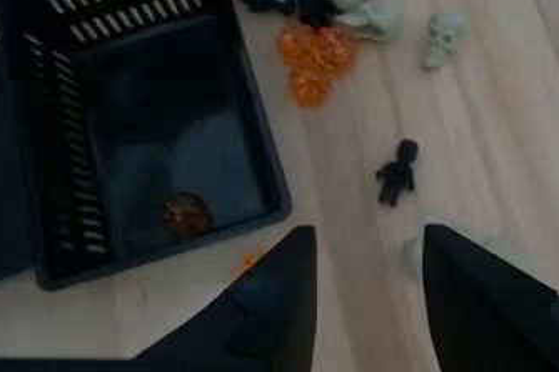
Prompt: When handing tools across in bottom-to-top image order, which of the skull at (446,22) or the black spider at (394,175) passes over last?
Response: the skull

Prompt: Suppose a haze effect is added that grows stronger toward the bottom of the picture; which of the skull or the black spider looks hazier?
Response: the black spider

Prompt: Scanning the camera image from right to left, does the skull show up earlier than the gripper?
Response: yes

